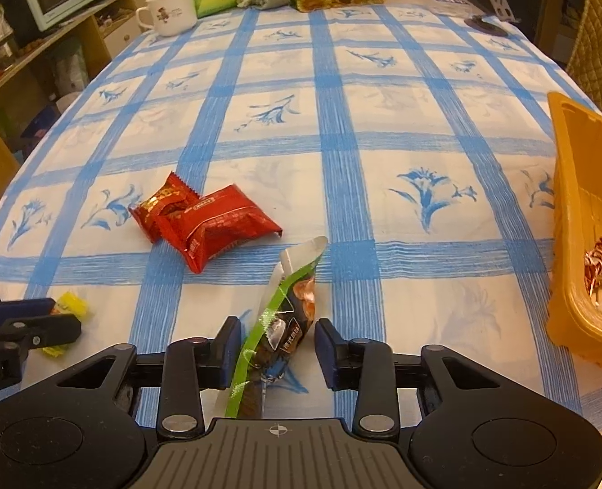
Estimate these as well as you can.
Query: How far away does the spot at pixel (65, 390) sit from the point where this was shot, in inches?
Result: 2.2 inches.
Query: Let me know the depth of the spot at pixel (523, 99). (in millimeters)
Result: 304 millimeters.
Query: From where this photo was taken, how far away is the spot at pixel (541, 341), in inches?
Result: 6.1 inches.
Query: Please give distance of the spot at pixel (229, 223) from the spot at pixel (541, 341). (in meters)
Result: 0.199 meters.
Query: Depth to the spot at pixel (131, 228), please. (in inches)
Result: 9.0 inches.
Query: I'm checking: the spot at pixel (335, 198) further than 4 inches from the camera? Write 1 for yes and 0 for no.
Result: 1
